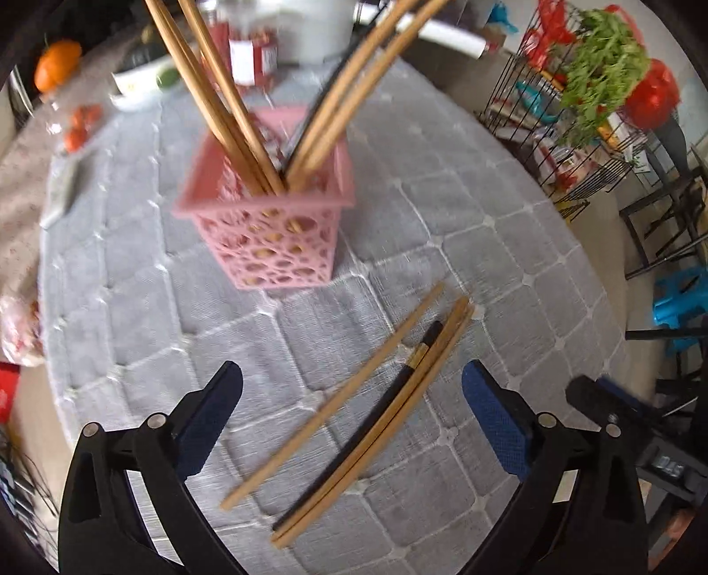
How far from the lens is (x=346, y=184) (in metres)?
0.108

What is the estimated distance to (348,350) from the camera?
0.184m

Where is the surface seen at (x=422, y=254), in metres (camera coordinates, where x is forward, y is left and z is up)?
(0.218, -0.056, 0.028)

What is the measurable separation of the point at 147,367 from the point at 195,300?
0.067 meters

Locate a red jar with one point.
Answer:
(252, 53)

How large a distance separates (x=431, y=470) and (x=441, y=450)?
0.017 meters

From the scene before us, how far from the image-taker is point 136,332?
6.34 inches

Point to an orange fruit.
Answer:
[58, 66]

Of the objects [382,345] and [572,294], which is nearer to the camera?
[382,345]

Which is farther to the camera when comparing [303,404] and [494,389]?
[303,404]

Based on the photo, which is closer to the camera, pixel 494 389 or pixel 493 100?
pixel 494 389

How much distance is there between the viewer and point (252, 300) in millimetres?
185

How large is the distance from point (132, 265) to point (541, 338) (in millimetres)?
368

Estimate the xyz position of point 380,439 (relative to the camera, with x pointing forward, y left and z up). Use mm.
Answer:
(161, -18, -100)

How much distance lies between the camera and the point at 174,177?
0.210 metres

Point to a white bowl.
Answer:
[136, 79]

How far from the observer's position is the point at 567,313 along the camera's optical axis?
0.216m

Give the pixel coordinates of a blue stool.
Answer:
[682,301]

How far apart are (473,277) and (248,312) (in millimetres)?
181

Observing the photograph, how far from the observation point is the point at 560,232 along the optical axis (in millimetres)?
255

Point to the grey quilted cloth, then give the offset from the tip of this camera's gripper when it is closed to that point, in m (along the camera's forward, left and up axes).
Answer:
(132,288), offset (0.041, 0.184, 0.036)

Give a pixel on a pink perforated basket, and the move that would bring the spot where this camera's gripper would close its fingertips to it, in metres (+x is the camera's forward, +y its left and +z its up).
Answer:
(265, 239), offset (0.000, 0.044, 0.060)

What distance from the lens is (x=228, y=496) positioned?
133 mm
